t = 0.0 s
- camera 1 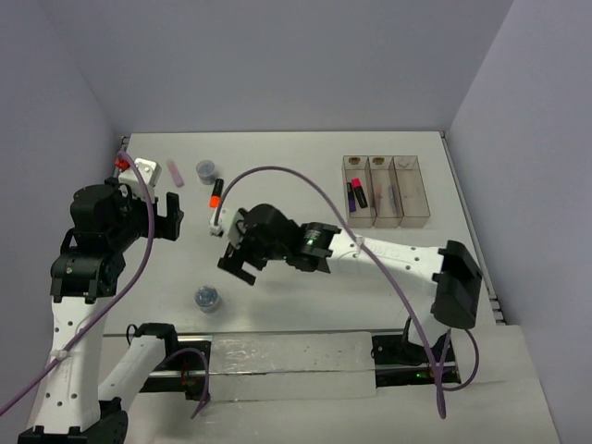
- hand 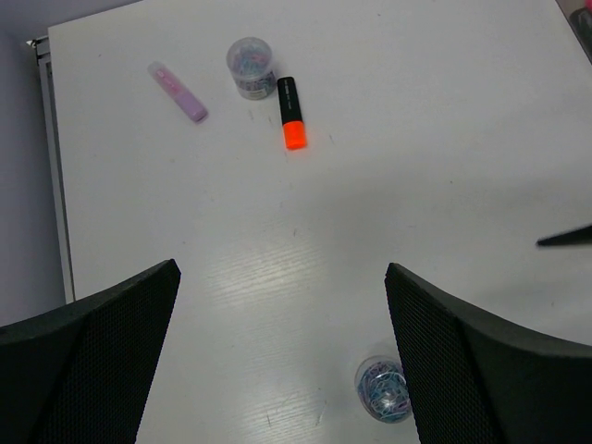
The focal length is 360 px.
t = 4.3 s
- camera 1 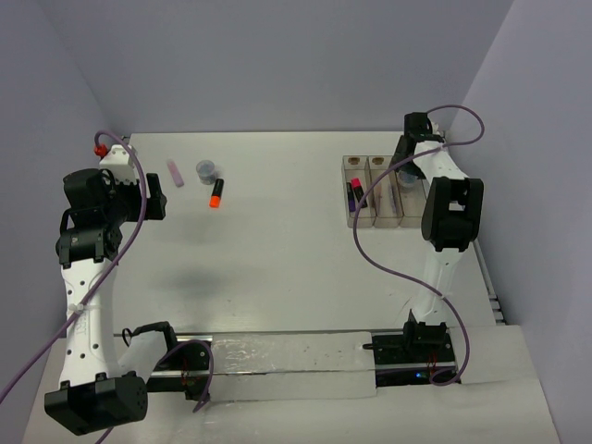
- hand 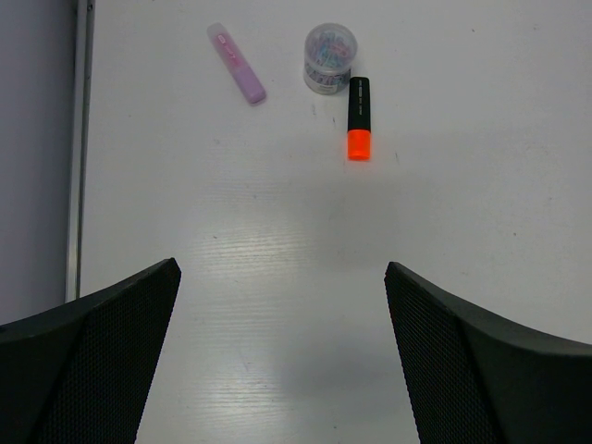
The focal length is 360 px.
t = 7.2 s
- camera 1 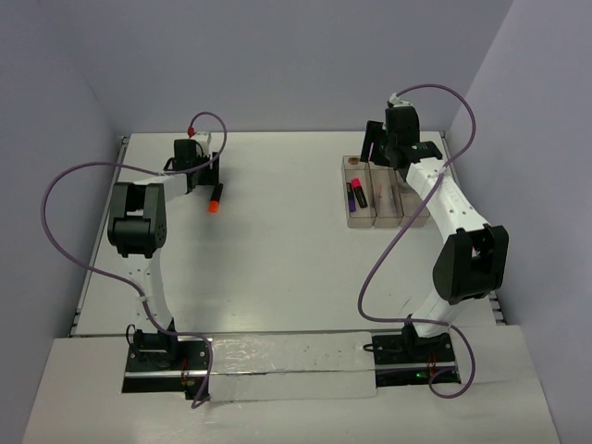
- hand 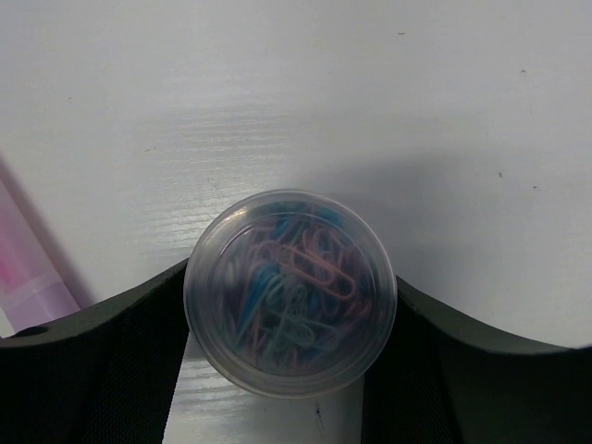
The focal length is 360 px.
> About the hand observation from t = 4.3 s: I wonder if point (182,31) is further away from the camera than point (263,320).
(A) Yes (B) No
(A) Yes
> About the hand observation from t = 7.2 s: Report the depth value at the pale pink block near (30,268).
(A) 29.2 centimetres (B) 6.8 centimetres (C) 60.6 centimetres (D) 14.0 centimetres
(D) 14.0 centimetres
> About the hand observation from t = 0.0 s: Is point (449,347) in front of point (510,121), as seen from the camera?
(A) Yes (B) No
(A) Yes
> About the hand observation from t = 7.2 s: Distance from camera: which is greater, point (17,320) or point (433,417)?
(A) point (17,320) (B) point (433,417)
(A) point (17,320)
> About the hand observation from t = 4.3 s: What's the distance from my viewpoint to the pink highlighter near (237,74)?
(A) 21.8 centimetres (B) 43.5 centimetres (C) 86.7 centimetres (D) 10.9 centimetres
(B) 43.5 centimetres
